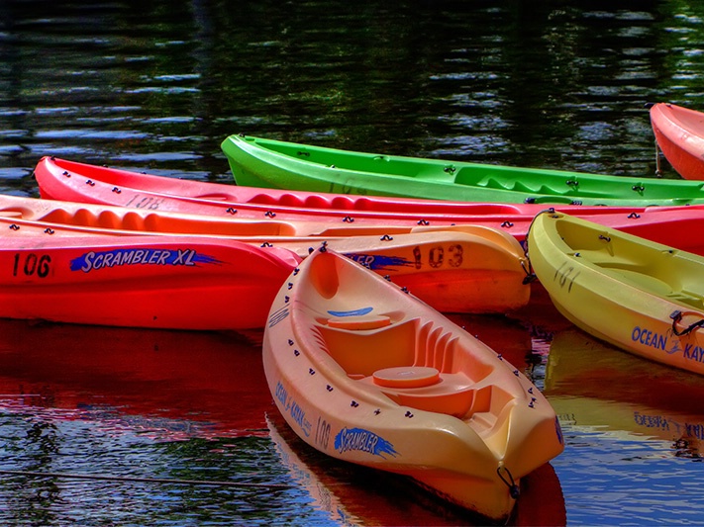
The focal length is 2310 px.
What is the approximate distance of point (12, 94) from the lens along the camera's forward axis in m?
35.0

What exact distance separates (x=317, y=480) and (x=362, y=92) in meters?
22.8

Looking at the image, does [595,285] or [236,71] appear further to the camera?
[236,71]

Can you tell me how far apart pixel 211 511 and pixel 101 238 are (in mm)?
5534

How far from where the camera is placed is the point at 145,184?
20.9 metres

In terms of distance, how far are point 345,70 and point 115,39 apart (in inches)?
359

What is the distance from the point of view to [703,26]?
148ft

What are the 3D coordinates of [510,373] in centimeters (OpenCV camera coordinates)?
(79, 55, 1153)

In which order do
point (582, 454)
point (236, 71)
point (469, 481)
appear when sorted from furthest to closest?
point (236, 71), point (582, 454), point (469, 481)

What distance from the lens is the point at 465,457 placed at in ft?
32.6

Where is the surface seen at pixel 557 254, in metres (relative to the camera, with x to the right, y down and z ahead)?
(1.40, -0.06, 15.70)

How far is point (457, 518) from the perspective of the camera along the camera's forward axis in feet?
34.2

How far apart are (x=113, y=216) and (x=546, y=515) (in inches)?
330

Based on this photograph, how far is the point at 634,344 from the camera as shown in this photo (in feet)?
48.1

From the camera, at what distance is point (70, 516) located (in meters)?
11.1

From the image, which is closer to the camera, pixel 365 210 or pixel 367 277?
pixel 367 277

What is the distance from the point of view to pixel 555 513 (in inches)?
426

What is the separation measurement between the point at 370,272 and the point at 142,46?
94.7ft

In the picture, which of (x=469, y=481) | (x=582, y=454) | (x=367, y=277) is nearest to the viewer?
(x=469, y=481)

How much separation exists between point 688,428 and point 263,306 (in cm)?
379

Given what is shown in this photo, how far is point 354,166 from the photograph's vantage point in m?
22.0

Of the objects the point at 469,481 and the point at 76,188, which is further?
the point at 76,188

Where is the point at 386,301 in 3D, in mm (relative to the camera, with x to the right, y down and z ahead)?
(208, 225, 13812)
